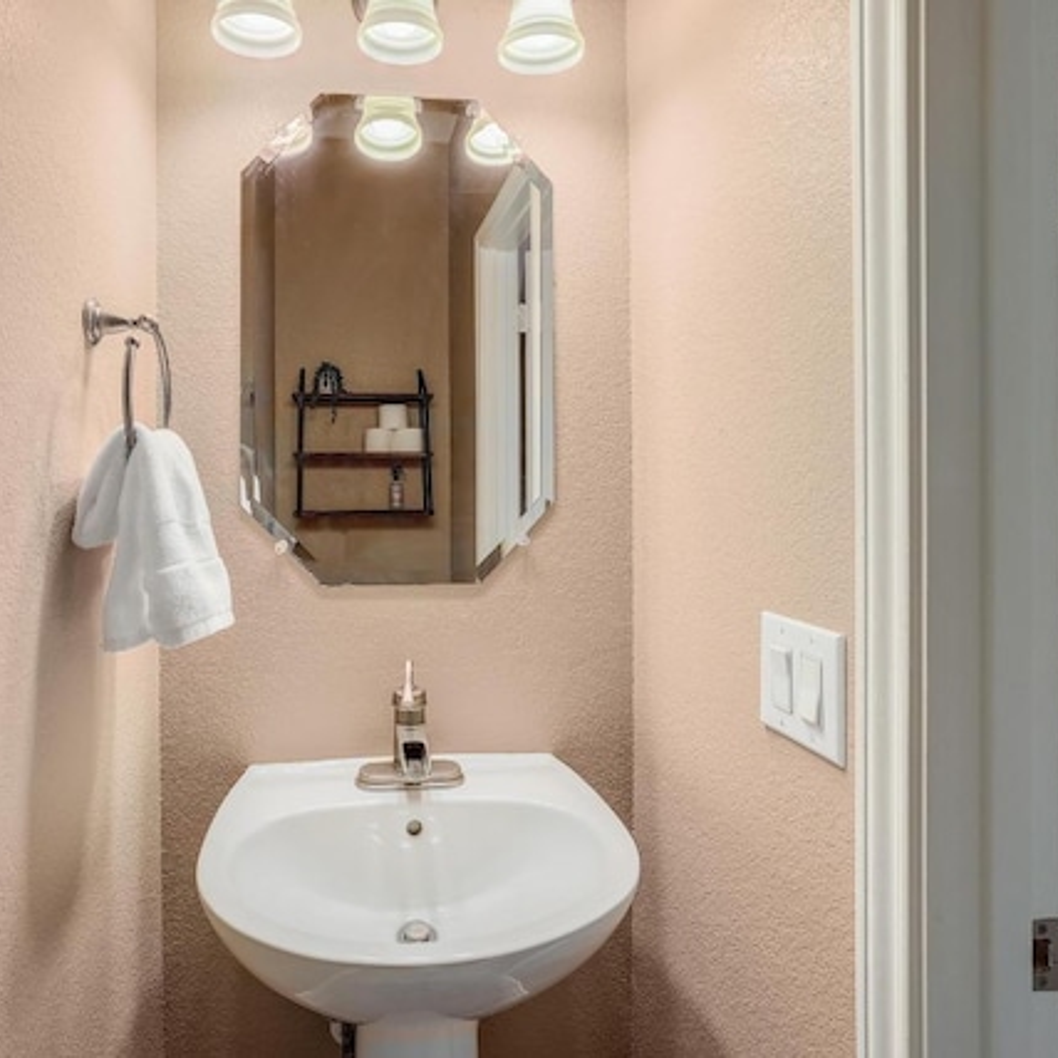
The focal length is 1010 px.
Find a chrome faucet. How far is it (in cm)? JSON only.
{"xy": [410, 749], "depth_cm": 135.6}
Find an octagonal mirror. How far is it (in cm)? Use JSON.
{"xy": [395, 343], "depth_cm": 144.6}
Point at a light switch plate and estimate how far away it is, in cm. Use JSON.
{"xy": [828, 685], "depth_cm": 96.1}
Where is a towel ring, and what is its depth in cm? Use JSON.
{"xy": [127, 362], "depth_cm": 111.5}
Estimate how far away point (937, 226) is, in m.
0.838
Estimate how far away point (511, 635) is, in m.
1.456
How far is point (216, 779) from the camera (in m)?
1.419
